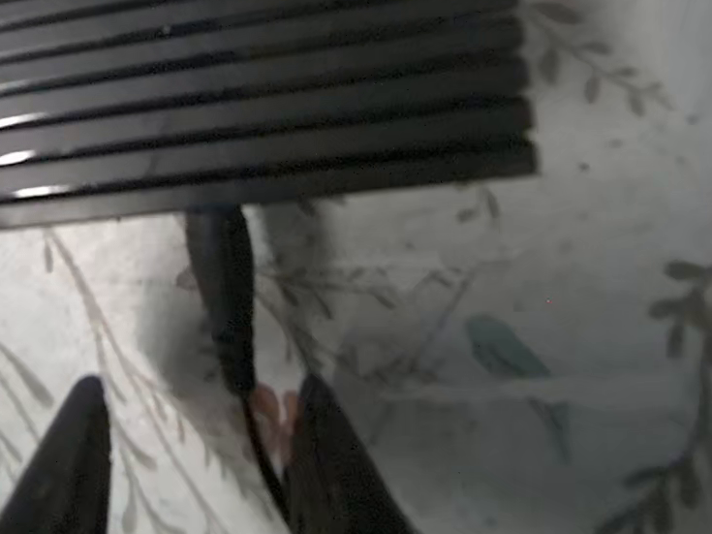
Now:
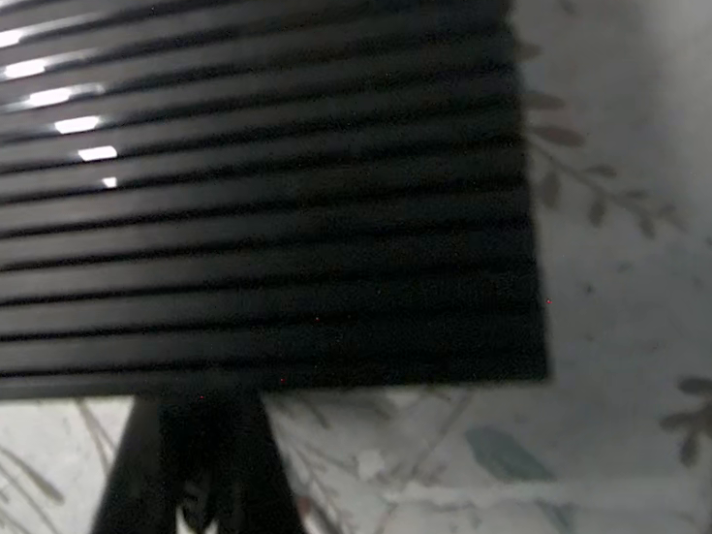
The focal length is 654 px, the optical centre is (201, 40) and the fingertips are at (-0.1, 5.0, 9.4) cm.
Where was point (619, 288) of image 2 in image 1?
[611, 166]
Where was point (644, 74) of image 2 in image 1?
out of view
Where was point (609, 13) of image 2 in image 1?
out of view
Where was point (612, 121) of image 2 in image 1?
[606, 0]
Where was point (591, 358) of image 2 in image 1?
[585, 239]
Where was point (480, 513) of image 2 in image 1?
[476, 414]
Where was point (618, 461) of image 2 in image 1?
[609, 355]
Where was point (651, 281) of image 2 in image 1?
[639, 159]
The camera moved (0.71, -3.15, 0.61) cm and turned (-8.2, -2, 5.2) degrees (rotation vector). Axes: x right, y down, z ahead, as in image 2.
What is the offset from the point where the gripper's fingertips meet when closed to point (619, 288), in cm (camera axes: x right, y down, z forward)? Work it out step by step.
In image 1: (611, 166)
Lens distortion: small
Without the rotation = (611, 166) rotated by (8.2, 2, -5.2) degrees = (643, 34)
Disparity in y = 34 - 288 = -254 px
Pixels from centre = 34 - 40 = -6 px
Depth = (focal length · move down - pixels from centre · move ahead) / disparity = (654 · (-3.15) - (-6) · 0.61) / (-254) = (-2060.1 - (-3.66)) / (-254) = -2056.44 / (-254) = 8.1 cm
Right of the camera ≈ 5.2 cm
Down from the camera ≈ 2.9 cm
Offset = (right, down, depth) - fingertips = (5.2, 2.9, 8.1) - (-0.1, 5.0, 9.4) = (5.3, -2.1, -1.3) cm
Between the fingers? no
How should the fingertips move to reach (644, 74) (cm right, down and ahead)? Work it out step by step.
In image 1: out of view, so can't triangulate
Depth ≈ 7.6 cm
Right of the camera = (x - centre x) · depth / focal length = (644 - 201) · 7.6 / 654 = 5.1 cm
Down from the camera = (y - centre y) · depth / focal length = (74 - 40) · 7.6 / 654 = 0.4 cm
Offset = (right, down, depth) - fingertips = (5.1, 0.4, 7.6) - (-0.1, 5.0, 9.4) = (5.2, -4.6, -1.8) cm
Between the fingers? no
